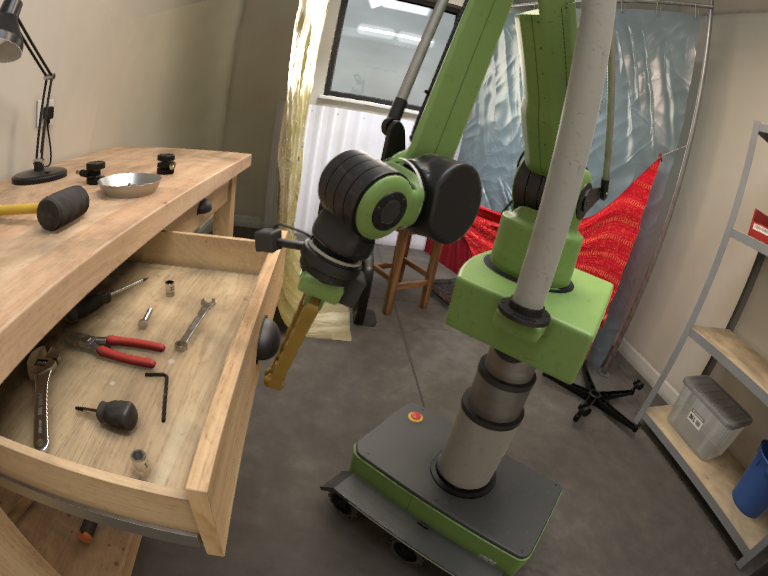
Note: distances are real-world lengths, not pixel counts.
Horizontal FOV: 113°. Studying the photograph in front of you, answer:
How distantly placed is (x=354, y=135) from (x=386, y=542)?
9.391 ft

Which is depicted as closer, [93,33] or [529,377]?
[529,377]

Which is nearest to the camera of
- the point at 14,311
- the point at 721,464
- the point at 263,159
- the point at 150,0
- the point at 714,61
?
the point at 14,311

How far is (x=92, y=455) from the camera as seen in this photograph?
0.33 metres

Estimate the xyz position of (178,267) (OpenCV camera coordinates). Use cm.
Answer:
(-45.3, -4.5, 77.9)

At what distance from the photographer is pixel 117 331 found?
53.3 centimetres

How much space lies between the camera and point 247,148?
117.67 inches

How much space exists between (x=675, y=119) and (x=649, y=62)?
38.6cm

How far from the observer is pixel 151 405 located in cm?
42.2

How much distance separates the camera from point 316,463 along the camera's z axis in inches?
48.38

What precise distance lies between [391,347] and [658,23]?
2.42 m

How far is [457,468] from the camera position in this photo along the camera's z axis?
3.018 ft

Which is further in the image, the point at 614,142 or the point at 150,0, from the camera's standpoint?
the point at 614,142

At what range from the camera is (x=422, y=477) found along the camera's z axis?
97.6 cm

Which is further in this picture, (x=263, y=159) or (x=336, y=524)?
(x=263, y=159)

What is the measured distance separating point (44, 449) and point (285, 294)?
172.0 cm

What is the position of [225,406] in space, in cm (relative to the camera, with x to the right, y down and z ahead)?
(-14.5, 10.8, 32.5)

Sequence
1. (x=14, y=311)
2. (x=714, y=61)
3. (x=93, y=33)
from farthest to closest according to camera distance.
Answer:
(x=714, y=61) → (x=93, y=33) → (x=14, y=311)

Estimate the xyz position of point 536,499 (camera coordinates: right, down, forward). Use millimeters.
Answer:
(431, 598, 933)

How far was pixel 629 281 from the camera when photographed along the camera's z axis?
1.92m

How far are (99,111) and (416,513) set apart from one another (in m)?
1.74

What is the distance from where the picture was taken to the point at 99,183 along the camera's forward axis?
65.4 cm

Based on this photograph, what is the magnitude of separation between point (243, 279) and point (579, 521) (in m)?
1.36
